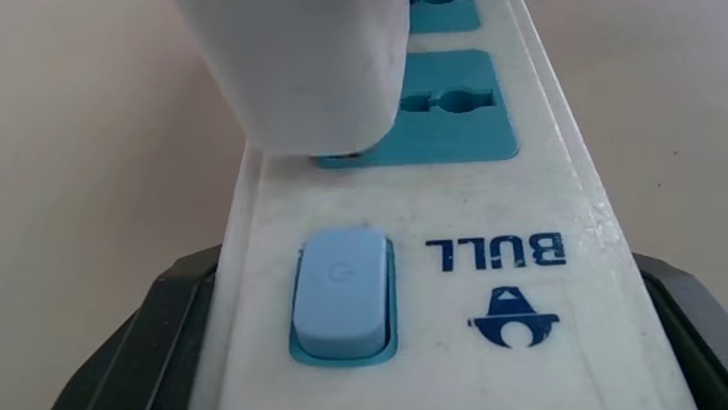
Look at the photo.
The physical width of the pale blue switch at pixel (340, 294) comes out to 0.011 meters.
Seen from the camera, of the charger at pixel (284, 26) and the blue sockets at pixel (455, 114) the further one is the blue sockets.
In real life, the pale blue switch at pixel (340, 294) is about 0.017 meters long.
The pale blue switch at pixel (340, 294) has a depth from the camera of 0.066 meters.
